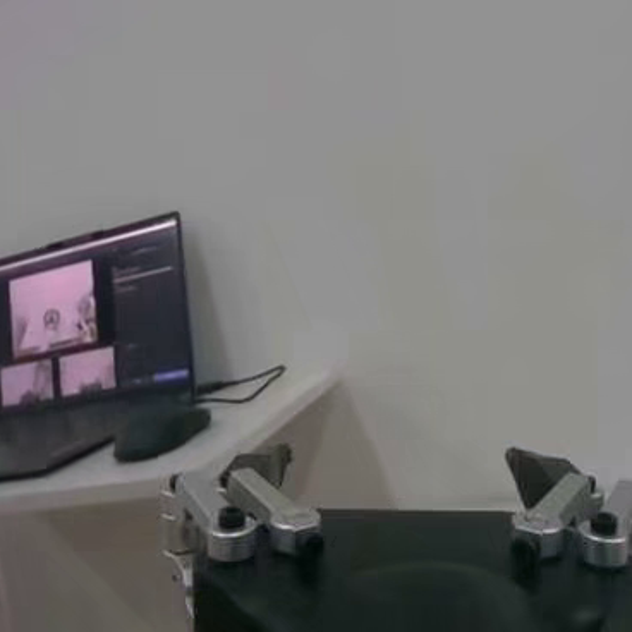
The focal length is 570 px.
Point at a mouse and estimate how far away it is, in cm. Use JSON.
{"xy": [150, 435], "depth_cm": 48.9}
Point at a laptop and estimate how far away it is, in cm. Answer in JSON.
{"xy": [86, 297], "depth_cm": 78.6}
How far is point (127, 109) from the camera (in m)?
0.78
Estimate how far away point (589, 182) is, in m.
0.66
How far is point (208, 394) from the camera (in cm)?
74.1
